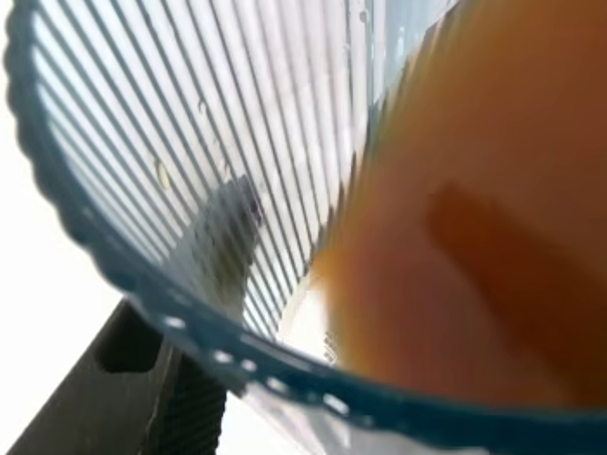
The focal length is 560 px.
[request] Depth comparison between the spot at pixel x=23, y=376 and the spot at pixel x=76, y=422: which is farther?
[reply] spot at pixel x=23, y=376
[request] Say how far the spot at pixel x=23, y=376 is from the spot at pixel x=132, y=381. Use m. No need to be exact.
[reply] 0.29
[request] What's the range from the camera to the spot at pixel x=132, y=381? Use m. No need to be exact.
[reply] 0.08
